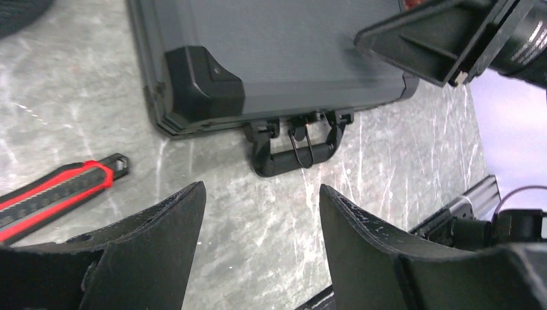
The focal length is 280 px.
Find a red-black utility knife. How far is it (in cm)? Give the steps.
Location: (33, 206)
Edge pixels: (49, 173), (69, 210)
Size in the image = √((69 - 49)² + (210 - 173)²) = 42 px
Physical size ≈ 3.1 cm
Distance from the camera = focal length · physical size / size in the image = 280 · 3.1 / 42 = 20.7 cm
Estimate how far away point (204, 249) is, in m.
0.278
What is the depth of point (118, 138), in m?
0.244
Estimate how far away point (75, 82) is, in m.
0.231
